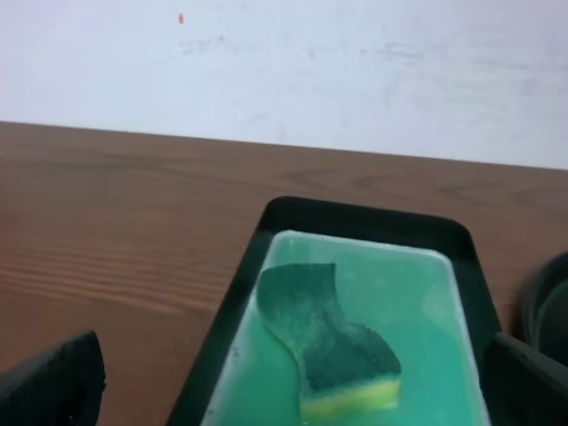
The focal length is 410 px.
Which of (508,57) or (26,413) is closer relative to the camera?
(26,413)

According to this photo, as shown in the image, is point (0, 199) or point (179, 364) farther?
point (0, 199)

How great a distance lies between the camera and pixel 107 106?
0.593m

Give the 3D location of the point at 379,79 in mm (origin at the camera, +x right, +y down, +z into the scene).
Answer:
(125, -175, 537)

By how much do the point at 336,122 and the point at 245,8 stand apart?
18.7 cm

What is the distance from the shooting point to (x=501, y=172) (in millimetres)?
565

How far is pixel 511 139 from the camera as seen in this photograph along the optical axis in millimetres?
563

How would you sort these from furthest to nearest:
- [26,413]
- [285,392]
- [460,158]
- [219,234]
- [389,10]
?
[460,158] → [389,10] → [219,234] → [285,392] → [26,413]

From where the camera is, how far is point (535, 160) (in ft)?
1.892

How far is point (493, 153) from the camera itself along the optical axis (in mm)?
576

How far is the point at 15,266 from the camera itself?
364 millimetres

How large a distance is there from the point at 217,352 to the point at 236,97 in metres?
0.383

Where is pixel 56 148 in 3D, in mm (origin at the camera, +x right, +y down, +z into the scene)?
(-314, -90, 572)

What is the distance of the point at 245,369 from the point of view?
0.910 feet

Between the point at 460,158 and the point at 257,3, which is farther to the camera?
the point at 460,158

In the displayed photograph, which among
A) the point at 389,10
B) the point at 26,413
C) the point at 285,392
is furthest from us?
the point at 389,10

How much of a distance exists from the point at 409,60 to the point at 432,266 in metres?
0.284

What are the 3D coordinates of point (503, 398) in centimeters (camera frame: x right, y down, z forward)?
(4.6, 3.9, 8.6)

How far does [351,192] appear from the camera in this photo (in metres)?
0.498

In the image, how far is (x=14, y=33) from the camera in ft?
1.815

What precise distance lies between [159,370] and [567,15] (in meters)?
0.581

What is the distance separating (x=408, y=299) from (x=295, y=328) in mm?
114

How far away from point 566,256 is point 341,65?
0.337 metres
